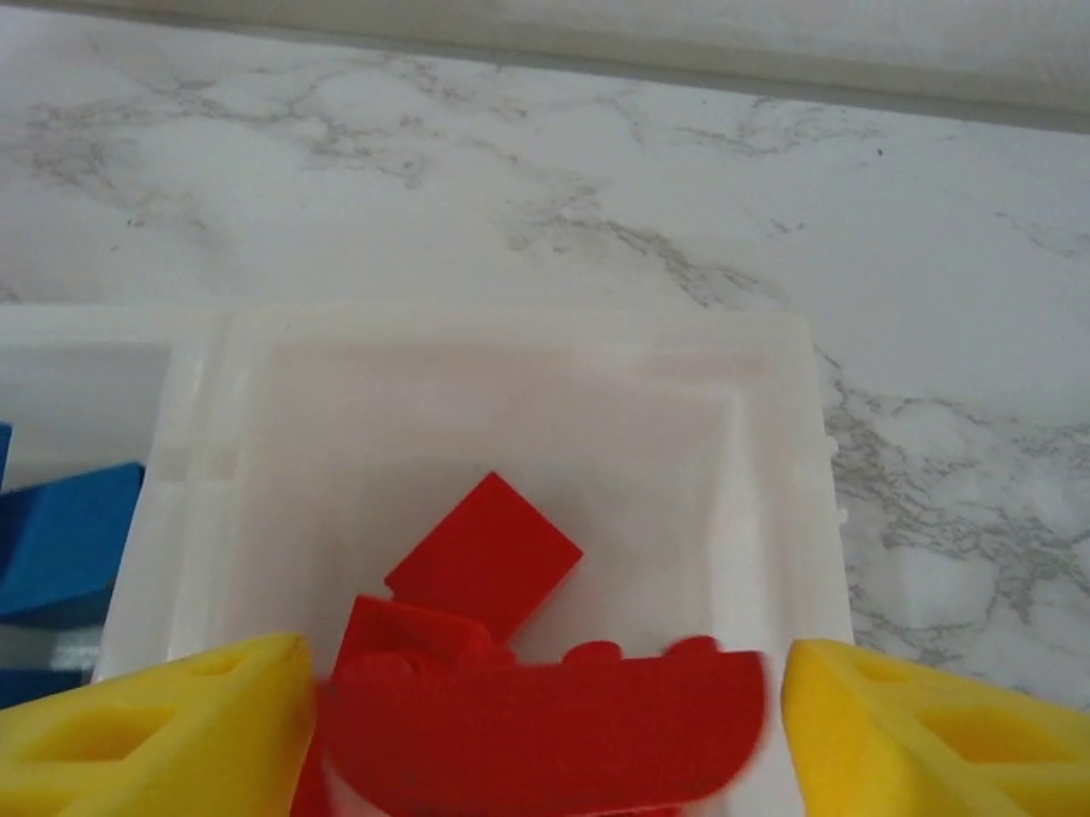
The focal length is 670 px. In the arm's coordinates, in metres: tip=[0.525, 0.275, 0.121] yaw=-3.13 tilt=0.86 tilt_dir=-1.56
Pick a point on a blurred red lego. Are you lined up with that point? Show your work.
Blurred red lego: pixel (545, 715)
Spot straight below the gripper: (548, 672)
Offset right in the picture ≈ 0.000 m
Offset up in the picture ≈ -0.006 m
Picture right, in the arm's axes = (cos(yaw), sin(yaw)) = (cos(-3.13), sin(-3.13)) = (-1.000, -0.012)
Picture up, in the arm's axes = (-sin(yaw), cos(yaw)) = (0.012, -1.000)
Move = offset right × picture right + offset up × picture up = 0.000 × (-1.000, -0.012) + (-0.006) × (0.012, -1.000) = (0.000, 0.006) m
Target = tip + move = (0.525, 0.275) + (0.000, 0.006) = (0.525, 0.281) m
Distance to move = √(0.000² + 0.006²) = 0.006 m
Lined up (within 0.02 m)? 0.006 < 0.02, so yes
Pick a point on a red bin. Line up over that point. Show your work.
Red bin: pixel (511, 332)
Spot straight below the gripper: (548, 672)
Offset right in the picture ≈ -0.008 m
Offset up in the picture ≈ 0.067 m
Picture right, in the arm's axes = (cos(yaw), sin(yaw)) = (cos(-3.13), sin(-3.13)) = (-1.000, -0.012)
Picture up, in the arm's axes = (-sin(yaw), cos(yaw)) = (0.012, -1.000)
Move = offset right × picture right + offset up × picture up = -0.008 × (-1.000, -0.012) + 0.067 × (0.012, -1.000) = (0.009, -0.067) m
Target = tip + move = (0.525, 0.275) + (0.009, -0.067) = (0.534, 0.208) m
Distance to move = √(0.009² + (-0.067)²) = 0.068 m
Lined up before moving (within 0.02 m)? 0.068 ≥ 0.02, so no
